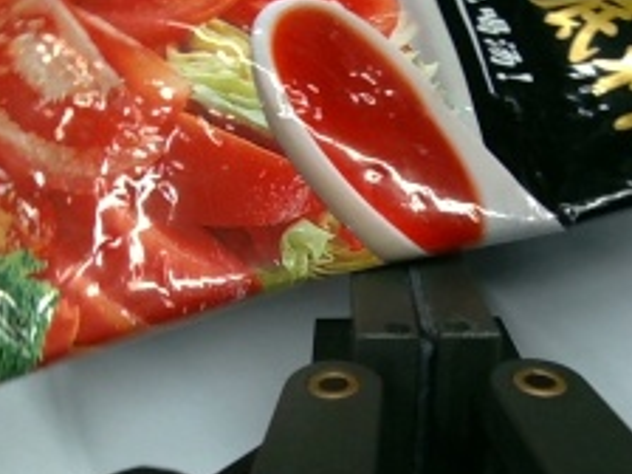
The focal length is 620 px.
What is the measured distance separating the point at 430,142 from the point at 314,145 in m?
0.018

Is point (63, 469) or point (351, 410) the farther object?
point (63, 469)

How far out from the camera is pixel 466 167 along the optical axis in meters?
0.093

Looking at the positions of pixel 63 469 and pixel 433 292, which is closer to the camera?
pixel 433 292

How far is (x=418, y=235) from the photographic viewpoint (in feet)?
0.296

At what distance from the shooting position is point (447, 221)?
90 mm

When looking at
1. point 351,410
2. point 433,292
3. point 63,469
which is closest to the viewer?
point 351,410

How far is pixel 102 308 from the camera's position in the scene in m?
0.087

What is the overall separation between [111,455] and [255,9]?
0.102 m

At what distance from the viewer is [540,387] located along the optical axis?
6.9 cm

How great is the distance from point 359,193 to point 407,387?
29mm

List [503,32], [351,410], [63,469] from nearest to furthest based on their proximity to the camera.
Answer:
1. [351,410]
2. [503,32]
3. [63,469]

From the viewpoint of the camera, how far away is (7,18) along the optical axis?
0.103 metres

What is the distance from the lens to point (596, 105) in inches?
3.81

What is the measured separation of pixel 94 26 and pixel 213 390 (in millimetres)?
83

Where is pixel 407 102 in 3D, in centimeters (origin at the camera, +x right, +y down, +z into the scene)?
(1.5, -2.1, 9.6)

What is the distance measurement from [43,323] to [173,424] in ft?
0.209

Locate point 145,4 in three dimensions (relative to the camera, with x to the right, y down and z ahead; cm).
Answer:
(-2.9, -3.9, 10.5)

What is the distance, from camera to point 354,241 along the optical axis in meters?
0.090

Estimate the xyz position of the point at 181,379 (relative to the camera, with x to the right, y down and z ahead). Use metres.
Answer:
(-0.031, 0.034, 0.146)

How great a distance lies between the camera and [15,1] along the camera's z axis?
0.345ft

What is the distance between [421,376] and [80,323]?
0.047 m

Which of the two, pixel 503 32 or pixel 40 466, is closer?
pixel 503 32
